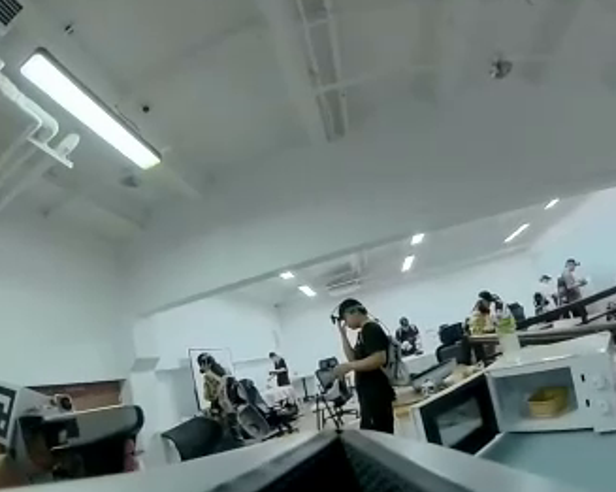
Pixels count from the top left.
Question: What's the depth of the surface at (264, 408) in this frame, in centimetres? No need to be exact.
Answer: approx. 381cm

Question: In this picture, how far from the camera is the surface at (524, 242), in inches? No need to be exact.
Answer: approx. 176in

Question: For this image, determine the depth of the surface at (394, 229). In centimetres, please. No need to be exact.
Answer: approx. 264cm

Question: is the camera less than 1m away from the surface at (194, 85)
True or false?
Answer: false

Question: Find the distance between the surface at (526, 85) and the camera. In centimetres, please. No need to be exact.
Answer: approx. 270cm

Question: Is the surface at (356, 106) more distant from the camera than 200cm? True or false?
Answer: true

